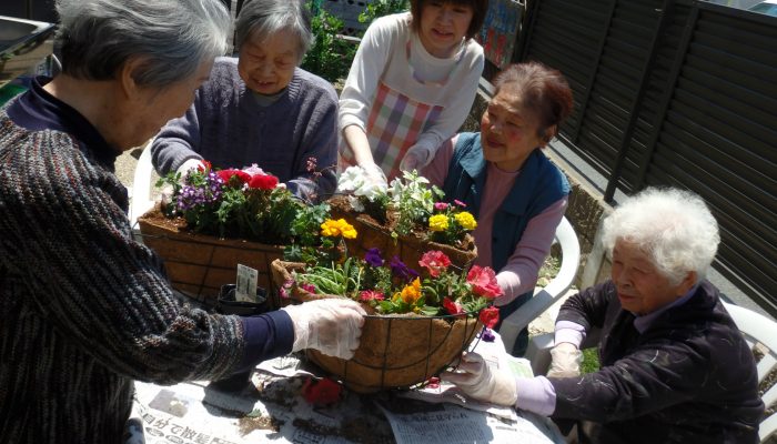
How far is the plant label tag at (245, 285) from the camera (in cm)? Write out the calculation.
Edges: (247, 265), (245, 302)
Real span ≈ 8.5 cm
Apparent span = sqrt((247 - 245)^2 + (302 - 265)^2) = 37 px
Focal length ≈ 710 px
Distance = focal length * real span / apparent span = 710 * 8.5 / 37 = 163.1 cm
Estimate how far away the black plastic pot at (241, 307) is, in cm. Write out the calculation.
Edges: (216, 299), (267, 304)
Real span ≈ 11.9 cm
Apparent span = sqrt((267 - 216)^2 + (304 - 299)^2) = 51 px
Distance = focal length * real span / apparent span = 710 * 11.9 / 51 = 165.7 cm
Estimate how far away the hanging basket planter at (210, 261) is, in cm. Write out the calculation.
Edges: (143, 242), (274, 283)
Real span ≈ 34.8 cm
Apparent span = sqrt((274 - 143)^2 + (283 - 242)^2) = 137 px
Distance = focal length * real span / apparent span = 710 * 34.8 / 137 = 180.4 cm
